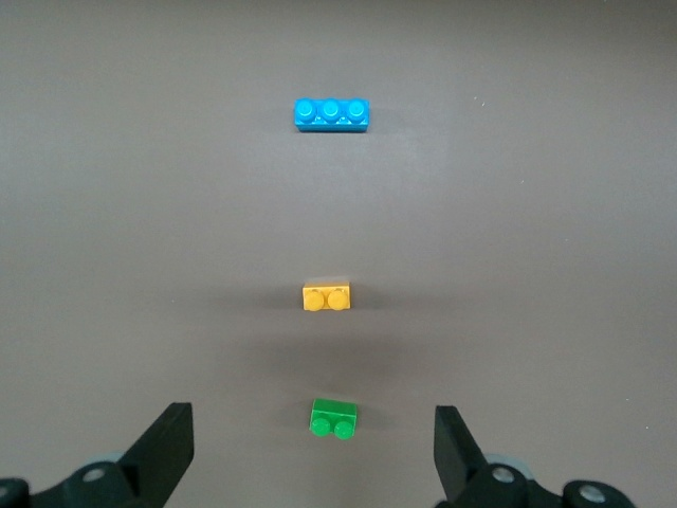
How far off is pixel x=607, y=201 from whoever took this picture, in inches?
Answer:
22.4 in
Estimate the distance from the camera to pixel x=482, y=230. Give it in inches.
Answer:
22.5 in
What depth would a depth sensor at the camera report for pixel x=135, y=373, in inches?
Answer:
23.5 in
Give me the depth of pixel x=373, y=383. Give it in inches.
Answer:
23.5 in
Pixel x=47, y=123 is how far from pixel x=157, y=276, in inches?
Answer:
10.0 in
What's the distance between pixel x=607, y=201 and pixel x=373, y=383, in inches?
Answer:
16.5 in
How far into the scene is pixel x=625, y=234, counting from the camera, in inches?
Answer:
22.6 in
